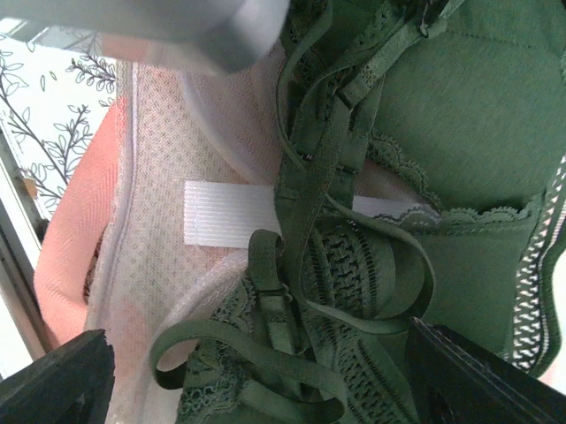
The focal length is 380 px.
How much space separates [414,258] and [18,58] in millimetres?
155

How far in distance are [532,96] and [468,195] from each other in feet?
0.145

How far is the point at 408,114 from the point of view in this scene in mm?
142

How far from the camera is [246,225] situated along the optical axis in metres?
0.135

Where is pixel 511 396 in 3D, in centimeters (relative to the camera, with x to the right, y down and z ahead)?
(3.8, 3.0, 6.4)

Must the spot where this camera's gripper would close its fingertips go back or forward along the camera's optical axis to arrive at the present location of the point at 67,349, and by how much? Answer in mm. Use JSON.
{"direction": "back", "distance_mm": 18}

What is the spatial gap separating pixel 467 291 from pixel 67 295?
0.149 metres

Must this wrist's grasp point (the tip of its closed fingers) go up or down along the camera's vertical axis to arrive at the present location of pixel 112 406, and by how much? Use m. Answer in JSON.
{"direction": "down", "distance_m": 0.031}

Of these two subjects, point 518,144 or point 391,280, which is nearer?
point 391,280

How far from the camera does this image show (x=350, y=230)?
0.122 metres

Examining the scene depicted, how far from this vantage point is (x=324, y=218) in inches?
4.86

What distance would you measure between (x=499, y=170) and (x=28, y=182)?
0.571 feet

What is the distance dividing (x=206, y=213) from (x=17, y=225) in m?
0.071

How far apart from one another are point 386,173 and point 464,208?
0.031 metres

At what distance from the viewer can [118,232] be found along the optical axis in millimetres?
128

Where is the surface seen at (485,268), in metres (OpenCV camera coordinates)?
(0.075, 0.021, 0.144)

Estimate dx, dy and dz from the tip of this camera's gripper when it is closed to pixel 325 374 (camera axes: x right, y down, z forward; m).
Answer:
(0.017, 0.015, 0.021)

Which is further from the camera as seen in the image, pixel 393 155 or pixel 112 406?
pixel 393 155

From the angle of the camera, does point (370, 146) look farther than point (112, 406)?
Yes

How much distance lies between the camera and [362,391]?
0.151 meters

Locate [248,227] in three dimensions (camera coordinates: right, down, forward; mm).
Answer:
(-13, 6, 135)

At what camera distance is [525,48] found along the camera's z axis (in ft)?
0.474

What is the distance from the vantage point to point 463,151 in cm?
14.3

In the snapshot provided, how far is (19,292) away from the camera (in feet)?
0.445

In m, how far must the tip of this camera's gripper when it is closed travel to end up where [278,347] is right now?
0.027
